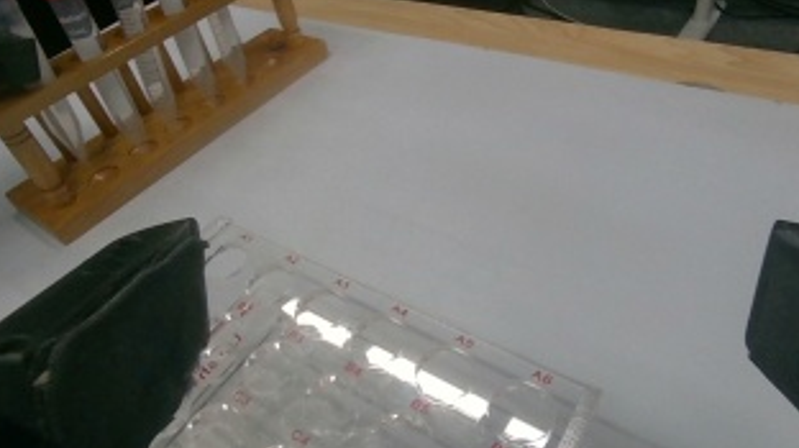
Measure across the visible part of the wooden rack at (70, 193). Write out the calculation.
Real size: about 21.8 cm
Edges: (24, 170), (296, 23)
Size in the image = sqrt((296 - 24)^2 + (170 - 23)^2) = 309 px
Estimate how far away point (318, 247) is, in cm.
30.3
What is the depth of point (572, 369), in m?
0.23
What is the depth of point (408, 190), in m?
0.33
